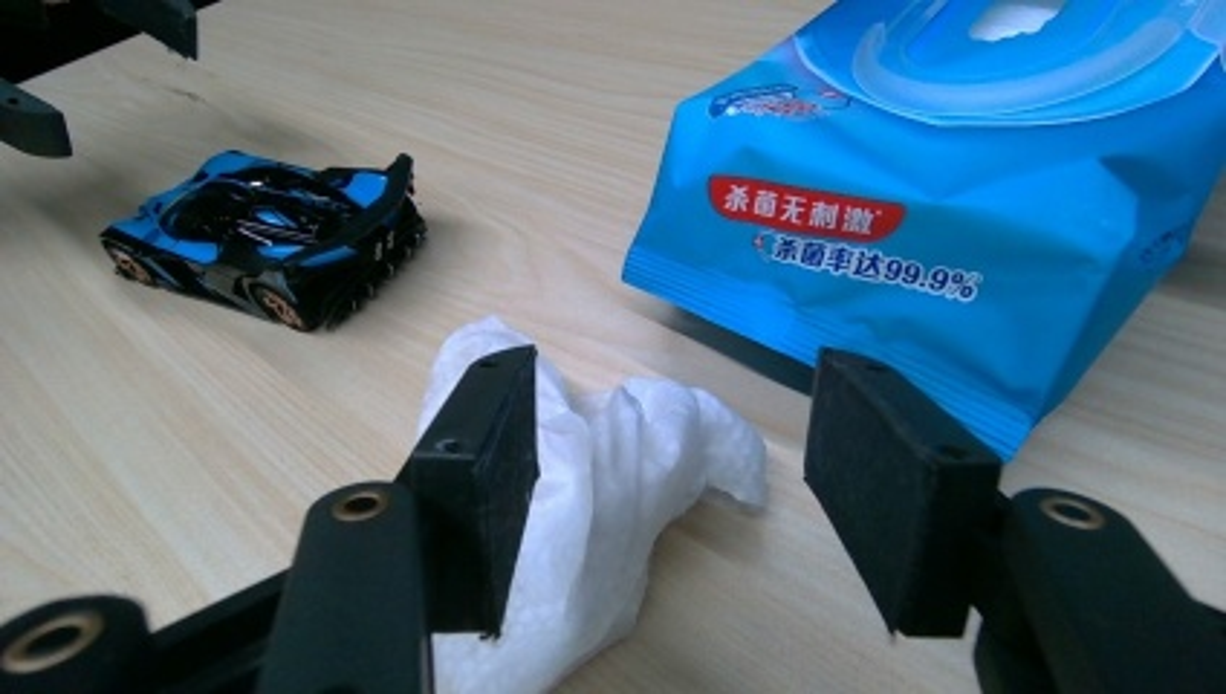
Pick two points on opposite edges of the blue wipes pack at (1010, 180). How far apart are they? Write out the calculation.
Actual size ~ 12.7 cm
Endpoints: (755, 63), (1178, 258)
Size in the image = sqrt((1178 - 755)**2 + (258 - 63)**2) = 466 px
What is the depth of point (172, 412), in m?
0.207
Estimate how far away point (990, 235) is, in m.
0.124
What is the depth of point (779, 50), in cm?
21.2
